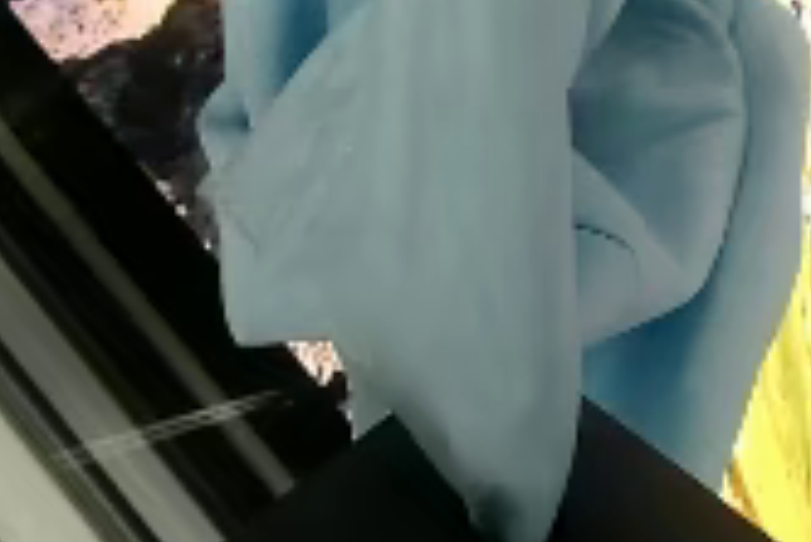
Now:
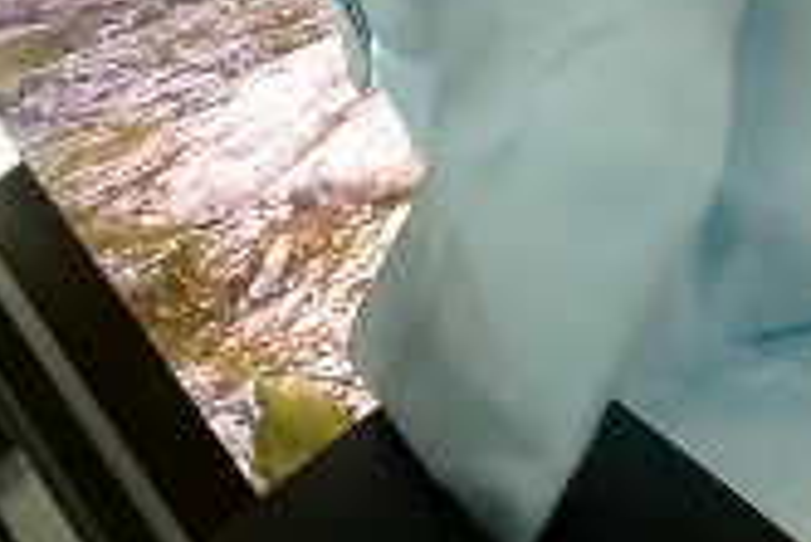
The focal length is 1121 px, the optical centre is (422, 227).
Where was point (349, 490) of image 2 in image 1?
on the gripper
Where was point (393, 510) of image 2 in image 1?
on the gripper
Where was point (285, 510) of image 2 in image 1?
on the gripper
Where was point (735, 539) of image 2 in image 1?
on the gripper
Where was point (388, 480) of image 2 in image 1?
on the gripper
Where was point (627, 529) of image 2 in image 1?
on the gripper
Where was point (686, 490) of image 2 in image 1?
on the gripper
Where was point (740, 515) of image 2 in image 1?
on the gripper
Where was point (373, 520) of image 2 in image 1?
on the gripper
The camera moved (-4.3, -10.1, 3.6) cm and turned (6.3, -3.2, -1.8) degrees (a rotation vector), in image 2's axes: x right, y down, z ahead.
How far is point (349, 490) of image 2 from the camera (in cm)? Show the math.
In image 1: it moves with the camera, so can't triangulate
Depth by eye ≈ 12.2 cm
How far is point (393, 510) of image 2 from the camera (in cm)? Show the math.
In image 1: it moves with the camera, so can't triangulate
Depth by eye ≈ 12.2 cm
